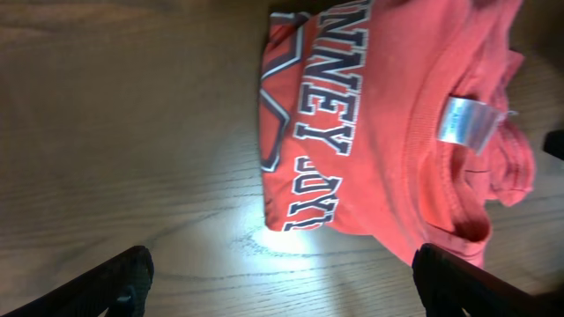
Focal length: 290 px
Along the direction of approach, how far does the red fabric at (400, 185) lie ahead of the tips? 0.096 meters.
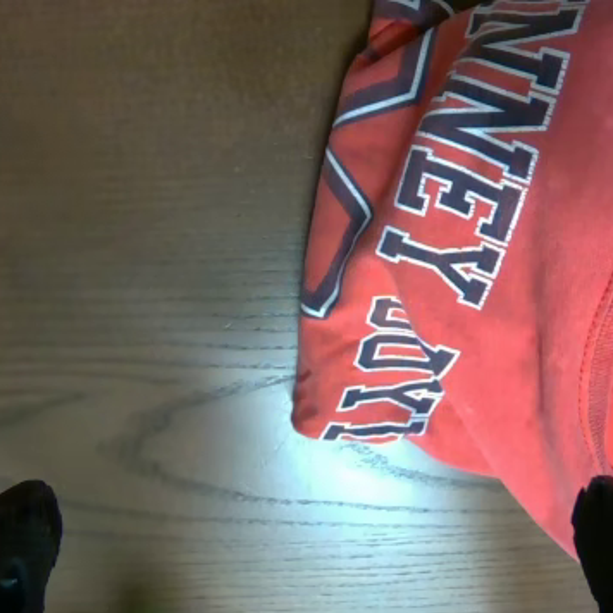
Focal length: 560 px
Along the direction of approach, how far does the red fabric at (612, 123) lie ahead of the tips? 0.110 meters.
